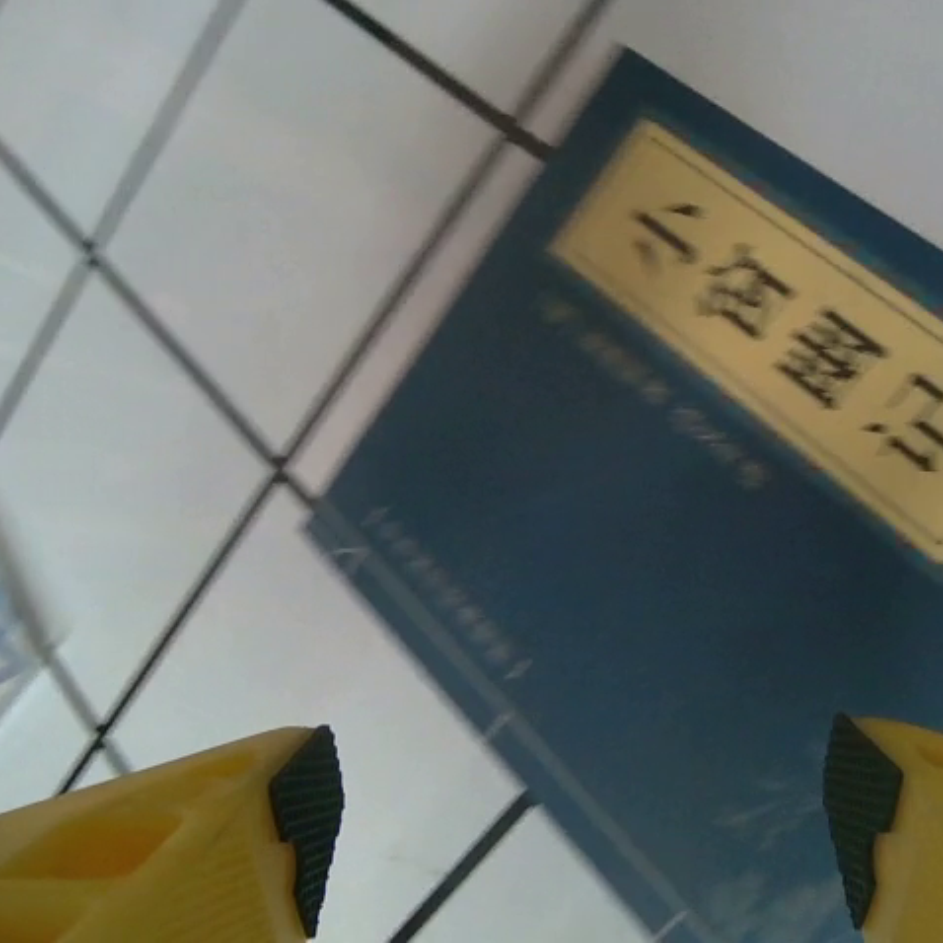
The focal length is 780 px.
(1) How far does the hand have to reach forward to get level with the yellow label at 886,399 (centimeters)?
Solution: 5.4 centimeters
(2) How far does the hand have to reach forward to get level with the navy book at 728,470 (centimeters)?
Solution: 5.8 centimeters
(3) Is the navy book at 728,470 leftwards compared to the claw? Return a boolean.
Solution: false
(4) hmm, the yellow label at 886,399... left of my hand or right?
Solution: right
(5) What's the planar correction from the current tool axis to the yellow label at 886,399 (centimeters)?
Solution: 5.1 centimeters to the right, 2.6 centimeters up
